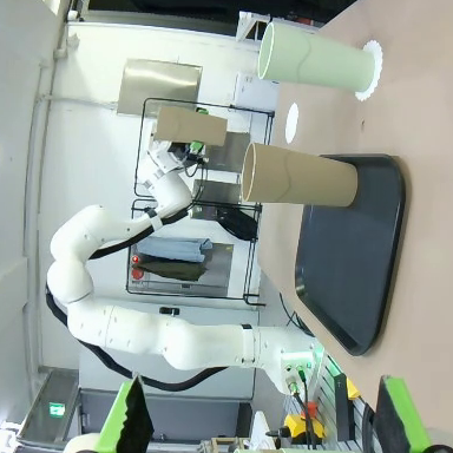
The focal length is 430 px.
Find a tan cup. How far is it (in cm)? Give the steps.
Position in the image: (278, 175)
Edges: (297, 201), (302, 153)
Size in the image = sqrt((302 - 297)^2 + (201 - 153)^2) = 48 px
Actual size ≈ 6.8 cm
Depth = focal length * actual size / size in the image = 430 * 6.8 / 48 = 60.9 cm
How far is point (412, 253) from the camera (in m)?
0.457
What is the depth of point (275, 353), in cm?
105.7
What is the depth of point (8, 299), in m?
3.441
